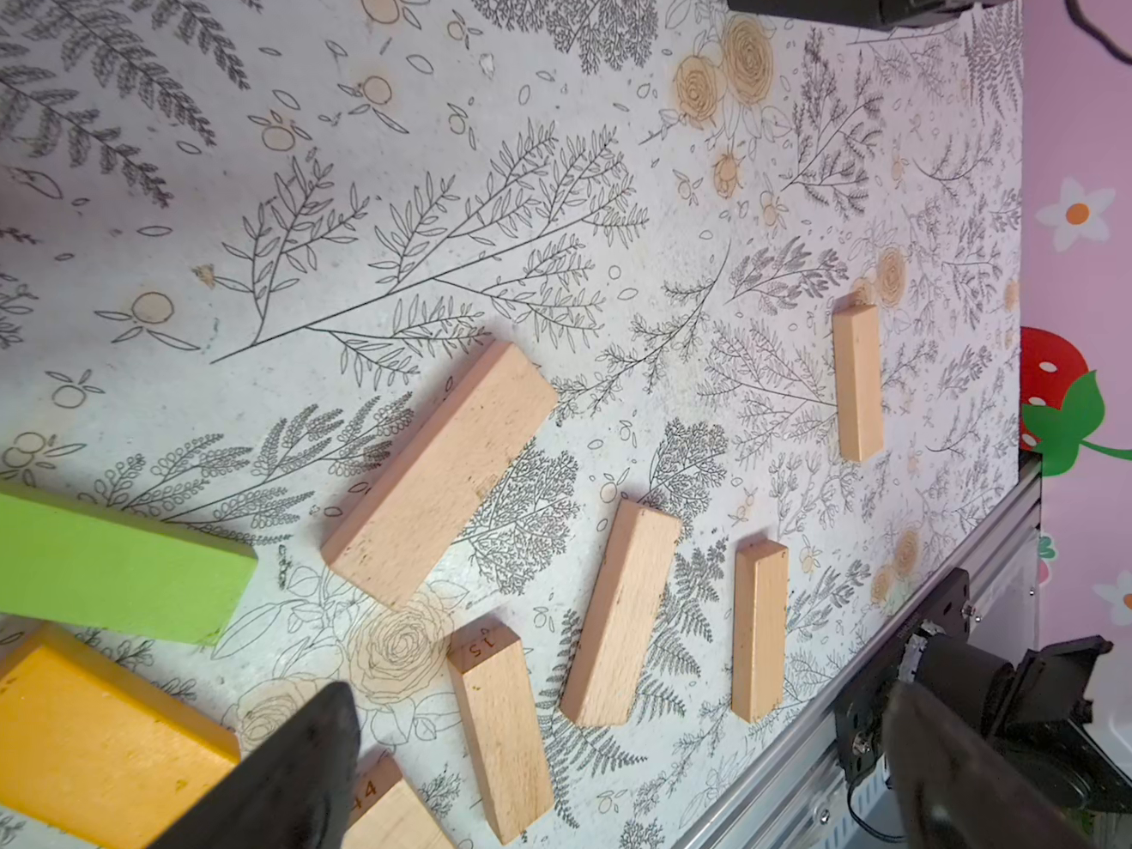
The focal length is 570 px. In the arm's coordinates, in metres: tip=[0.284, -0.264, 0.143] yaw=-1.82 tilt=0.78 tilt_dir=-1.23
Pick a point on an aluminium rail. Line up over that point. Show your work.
Aluminium rail: at (798, 748)
Spot straight below the gripper: (398, 524)
Error right in the image ≈ 0.254 m
Error up in the image ≈ -0.195 m
Image right, in the arm's axes = (cos(yaw), sin(yaw)) = (cos(-1.82), sin(-1.82)) = (-0.247, -0.969)
Image up, in the arm's axes = (-sin(yaw), cos(yaw)) = (0.969, -0.247)
Move = error right · image right + error up · image up = 0.254 · (-0.247, -0.969) + (-0.195) · (0.969, -0.247) = (-0.252, -0.198) m
Target = tip + move = (0.284, -0.264) + (-0.252, -0.198) = (0.032, -0.462) m
Distance to move = √((-0.252)² + (-0.198)²) = 0.320 m
Already lined up (within 0.02 m)? 0.320 ≥ 0.02, so no
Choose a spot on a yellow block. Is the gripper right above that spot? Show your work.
Yellow block: at (67, 734)
Spot straight below the gripper: (398, 524)
Error right in the image ≈ -0.079 m
Error up in the image ≈ -0.034 m
Image right, in the arm's axes = (cos(yaw), sin(yaw)) = (cos(-1.82), sin(-1.82)) = (-0.247, -0.969)
Image up, in the arm's axes = (-sin(yaw), cos(yaw)) = (0.969, -0.247)
Move = error right · image right + error up · image up = -0.079 · (-0.247, -0.969) + (-0.034) · (0.969, -0.247) = (-0.013, 0.085) m
Target = tip + move = (0.284, -0.264) + (-0.013, 0.085) = (0.271, -0.179) m
Distance to move = √((-0.013)² + 0.085²) = 0.086 m
Lined up (within 0.02 m)? 0.086 ≥ 0.02, so no
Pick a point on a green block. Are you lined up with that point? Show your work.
Green block: at (40, 551)
Spot straight below the gripper: (398, 524)
Error right in the image ≈ -0.081 m
Error up in the image ≈ 0.010 m, ignoring height (the point only appears below the landing spot because of the viewpoint)
Image right, in the arm's axes = (cos(yaw), sin(yaw)) = (cos(-1.82), sin(-1.82)) = (-0.247, -0.969)
Image up, in the arm's axes = (-sin(yaw), cos(yaw)) = (0.969, -0.247)
Move = error right · image right + error up · image up = -0.081 · (-0.247, -0.969) + 0.010 · (0.969, -0.247) = (0.030, 0.076) m
Target = tip + move = (0.284, -0.264) + (0.030, 0.076) = (0.314, -0.188) m
Distance to move = √(0.030² + 0.076²) = 0.082 m
Lined up (within 0.02 m)? 0.082 ≥ 0.02, so no
